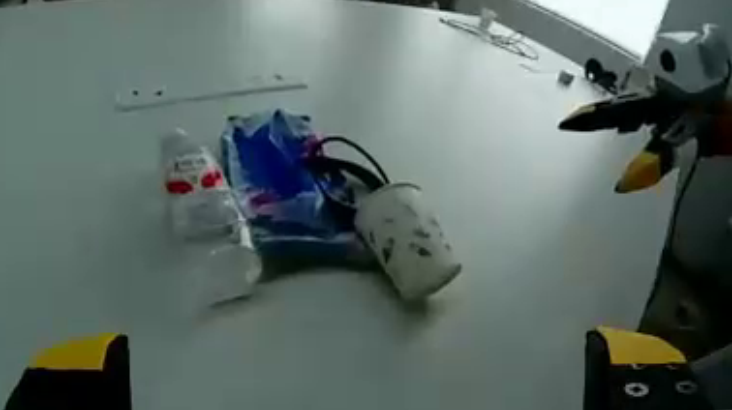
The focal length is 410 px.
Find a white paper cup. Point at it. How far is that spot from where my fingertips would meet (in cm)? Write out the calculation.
Where the fingertips would meet: at (348, 317), depth ≈ 12.4 cm
White paper cup: at (396, 221), depth ≈ 32.1 cm
Ahead = object depth - fingertip depth = 32.1 - 12.4 = 19.7 cm
Right of the fingertips ≈ 3.4 cm
Down from the fingertips ≈ -0.1 cm
Distance = √(ahead² + right² + down²) = √(19.7² + 3.4² + (-0.1)²) = 20.0 cm
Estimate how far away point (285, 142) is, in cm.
40.9
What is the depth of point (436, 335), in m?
0.301
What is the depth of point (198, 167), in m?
0.313
